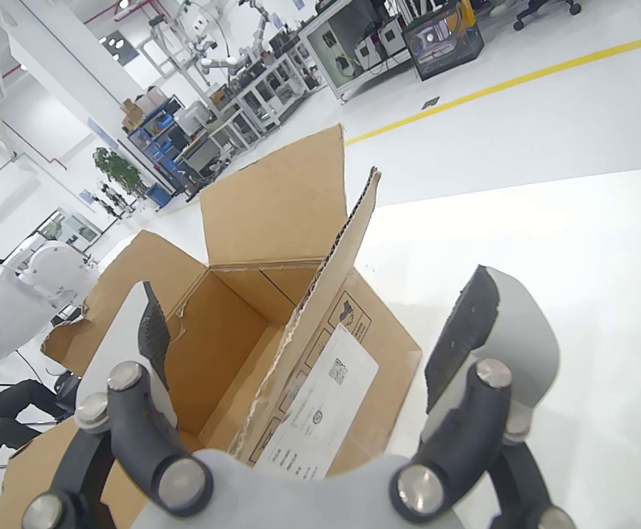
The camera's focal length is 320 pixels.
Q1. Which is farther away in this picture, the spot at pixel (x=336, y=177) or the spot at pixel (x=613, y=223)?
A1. The spot at pixel (x=613, y=223)

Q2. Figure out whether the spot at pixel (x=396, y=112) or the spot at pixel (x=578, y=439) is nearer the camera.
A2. The spot at pixel (x=578, y=439)

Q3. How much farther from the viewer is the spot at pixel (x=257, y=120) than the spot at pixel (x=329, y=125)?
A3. ~135.3cm

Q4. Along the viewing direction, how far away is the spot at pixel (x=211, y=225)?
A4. ~46.9cm

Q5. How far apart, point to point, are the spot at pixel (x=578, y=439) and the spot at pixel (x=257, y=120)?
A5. ~529.1cm

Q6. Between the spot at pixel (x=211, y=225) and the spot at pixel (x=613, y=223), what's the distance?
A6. ~49.4cm

